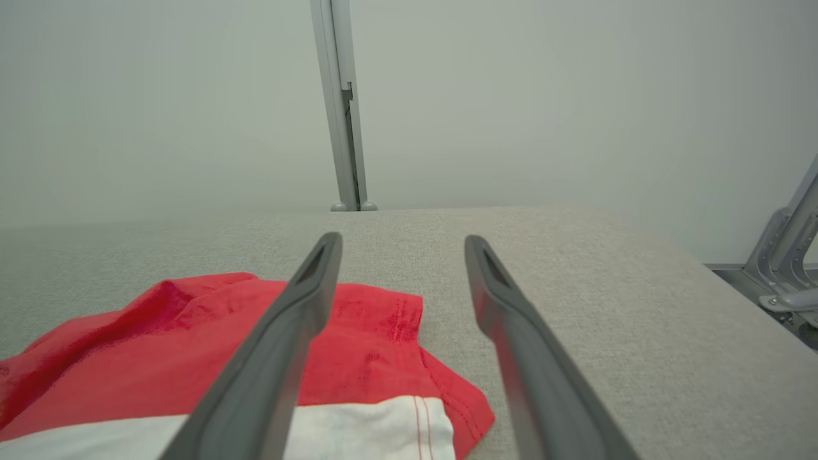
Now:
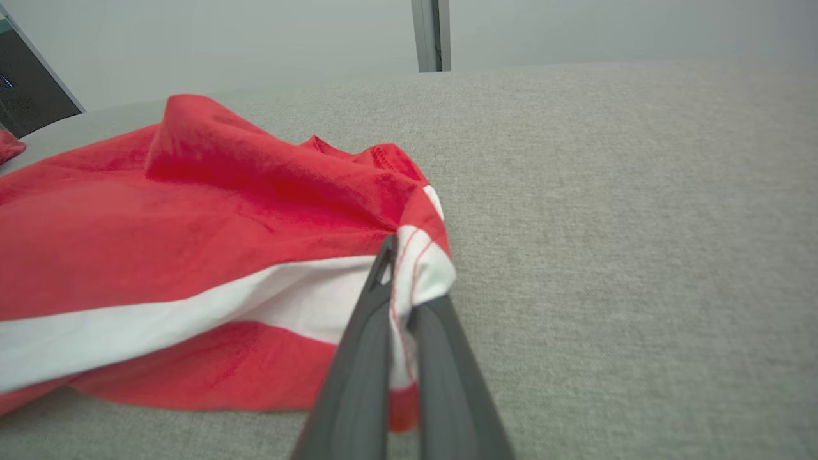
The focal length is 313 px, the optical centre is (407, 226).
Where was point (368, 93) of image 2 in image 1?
[284, 238]
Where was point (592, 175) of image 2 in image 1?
[440, 321]
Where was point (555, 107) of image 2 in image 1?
[425, 258]
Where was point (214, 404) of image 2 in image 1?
out of view
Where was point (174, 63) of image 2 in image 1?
[99, 179]
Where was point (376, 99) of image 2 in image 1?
[289, 246]
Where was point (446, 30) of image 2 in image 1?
[362, 167]
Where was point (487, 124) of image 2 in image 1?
[373, 274]
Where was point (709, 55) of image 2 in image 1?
[560, 189]
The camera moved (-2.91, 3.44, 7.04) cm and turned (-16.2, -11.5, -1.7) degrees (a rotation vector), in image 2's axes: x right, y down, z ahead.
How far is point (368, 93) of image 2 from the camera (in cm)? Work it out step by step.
In image 1: (284, 238)
Lens distortion: small
With the camera's turn undone = (284, 238) rotated by (16.2, 11.5, 1.7) degrees = (351, 147)
Parallax in y = 147 - 93 = 54 px
Pixels from centre = 147 - 226 = -79 px
Depth = (focal length × move down - pixels from centre × move ahead) / parallax = (313 × 3.44 - (-79) × 7.04) / 54 = (1076.72 - (-556.16)) / 54 = 1632.88 / 54 = 30.2 cm
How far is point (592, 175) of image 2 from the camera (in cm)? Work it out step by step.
In image 1: (440, 321)
Lens distortion: small
With the camera's turn undone = (440, 321) rotated by (16.2, 11.5, 1.7) degrees = (502, 233)
Parallax in x = 502 - 592 = -90 px
Pixels from centre = 502 - 407 = 95 px
Depth = (focal length × move right - pixels from centre × move ahead) / parallax = (313 × (-2.91) - 95 × 7.04) / (-90) = (-910.83 - 668.8) / (-90) = -1579.63 / (-90) = 17.6 cm
